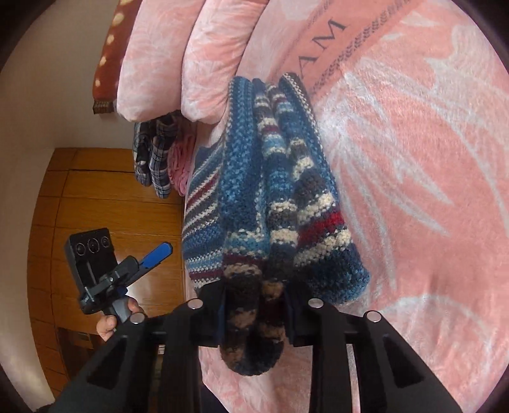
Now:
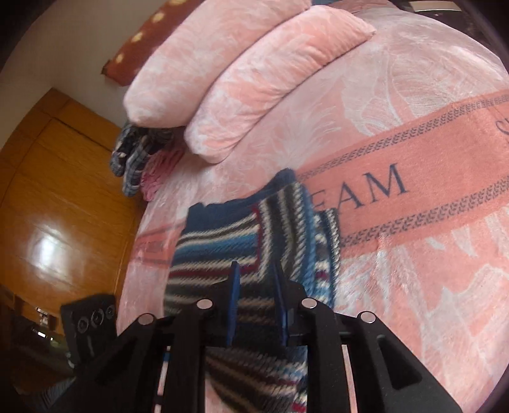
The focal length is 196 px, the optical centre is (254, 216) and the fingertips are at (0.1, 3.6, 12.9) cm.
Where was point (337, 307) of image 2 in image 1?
[331, 146]
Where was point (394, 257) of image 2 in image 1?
[361, 69]
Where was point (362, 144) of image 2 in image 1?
[303, 26]
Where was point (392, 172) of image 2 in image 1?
[330, 24]
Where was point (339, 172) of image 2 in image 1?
[294, 53]
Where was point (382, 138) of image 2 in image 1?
[316, 12]
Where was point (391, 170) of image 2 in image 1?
[329, 24]
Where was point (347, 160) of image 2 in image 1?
[297, 42]
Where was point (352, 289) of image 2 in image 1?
[339, 119]
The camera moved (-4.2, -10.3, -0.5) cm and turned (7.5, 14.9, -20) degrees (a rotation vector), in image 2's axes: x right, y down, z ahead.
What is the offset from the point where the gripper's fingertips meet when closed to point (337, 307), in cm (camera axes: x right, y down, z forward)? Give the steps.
Match in image 1: (331, 146)
Lens distortion: too large to triangulate
Depth ≈ 15.6 cm
Right of the camera ≈ 7.7 cm
Down from the camera ≈ 8.5 cm
From the fingertips = (right, down, depth) - fingertips = (7.7, 8.5, 15.6) - (0.1, 3.6, 12.9) = (7.6, 4.9, 2.7) cm
Between the fingers? no
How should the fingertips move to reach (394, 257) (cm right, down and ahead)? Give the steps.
Match in image 1: (361, 69)
Lens distortion: too large to triangulate
Depth ≈ 13.7 cm
Right of the camera ≈ 12.3 cm
Down from the camera ≈ 3.6 cm
From the fingertips = (right, down, depth) - fingertips = (12.3, 3.6, 13.7) - (0.1, 3.6, 12.9) = (12.2, 0.0, 0.8) cm
Between the fingers? no
